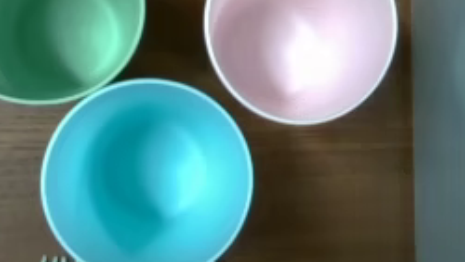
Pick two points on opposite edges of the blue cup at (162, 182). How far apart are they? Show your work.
Real size ~ 7.6 cm
Endpoints: (41, 182), (252, 182)
Size in the image = 252 - 41 = 211 px
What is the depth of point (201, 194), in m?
0.296
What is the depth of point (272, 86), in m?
0.311
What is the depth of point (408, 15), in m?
0.329
